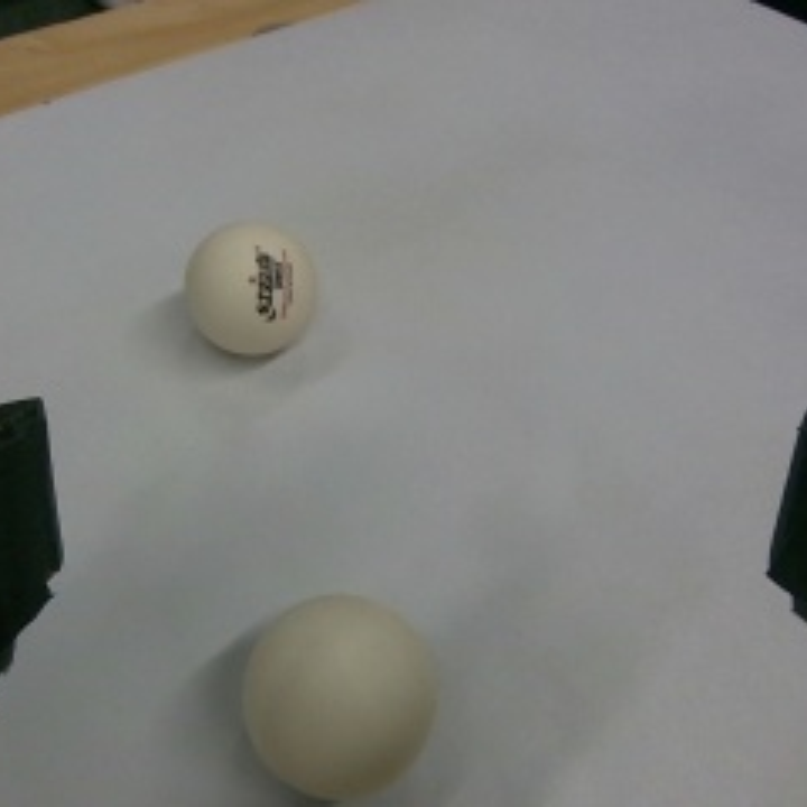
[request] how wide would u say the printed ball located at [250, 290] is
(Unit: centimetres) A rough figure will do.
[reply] 4 cm
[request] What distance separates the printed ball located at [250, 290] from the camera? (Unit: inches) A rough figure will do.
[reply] 8 in
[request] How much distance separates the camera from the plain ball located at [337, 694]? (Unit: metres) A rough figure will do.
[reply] 0.14 m
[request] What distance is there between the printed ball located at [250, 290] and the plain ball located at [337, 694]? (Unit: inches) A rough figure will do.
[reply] 4 in
